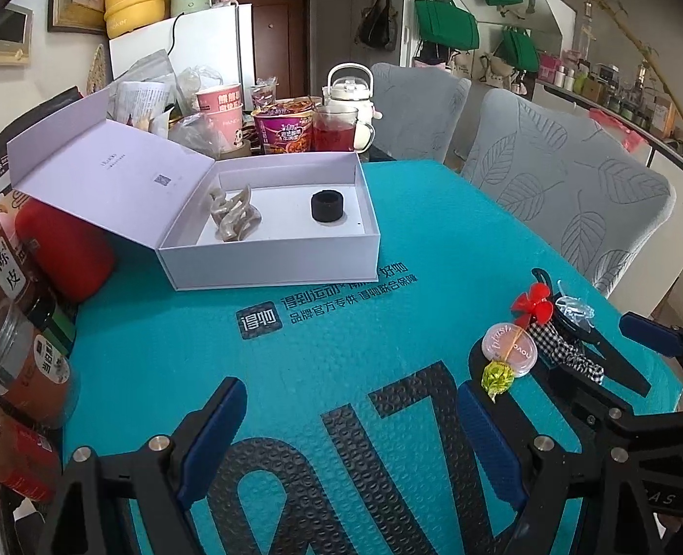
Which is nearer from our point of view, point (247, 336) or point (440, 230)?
point (247, 336)

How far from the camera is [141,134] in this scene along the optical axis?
1.128 ft

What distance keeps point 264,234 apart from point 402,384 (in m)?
0.242

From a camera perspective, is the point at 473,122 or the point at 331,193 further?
the point at 473,122

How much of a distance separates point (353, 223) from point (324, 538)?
13.22 inches

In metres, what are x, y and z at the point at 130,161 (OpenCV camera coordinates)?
(-0.273, -0.155, 0.298)

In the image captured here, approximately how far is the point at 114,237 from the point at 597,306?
69.7cm

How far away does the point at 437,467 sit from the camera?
0.556ft

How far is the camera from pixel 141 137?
340 millimetres

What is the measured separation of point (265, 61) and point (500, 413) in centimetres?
414.1

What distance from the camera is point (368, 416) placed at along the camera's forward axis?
0.661ft

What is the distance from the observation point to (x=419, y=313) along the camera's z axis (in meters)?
0.273

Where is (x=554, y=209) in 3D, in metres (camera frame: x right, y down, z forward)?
(0.393, -0.133, 0.444)

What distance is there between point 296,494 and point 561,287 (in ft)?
1.077

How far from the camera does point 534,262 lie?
331 millimetres

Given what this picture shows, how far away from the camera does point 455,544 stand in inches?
4.96

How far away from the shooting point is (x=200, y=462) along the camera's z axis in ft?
0.217

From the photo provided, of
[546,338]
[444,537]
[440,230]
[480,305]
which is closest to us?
[444,537]

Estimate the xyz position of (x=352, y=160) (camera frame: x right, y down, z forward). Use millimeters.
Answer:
(17, -178, 429)

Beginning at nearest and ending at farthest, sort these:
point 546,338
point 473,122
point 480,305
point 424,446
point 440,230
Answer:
point 424,446, point 546,338, point 480,305, point 440,230, point 473,122

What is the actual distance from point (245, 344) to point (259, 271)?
0.245 ft

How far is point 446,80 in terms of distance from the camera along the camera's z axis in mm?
683
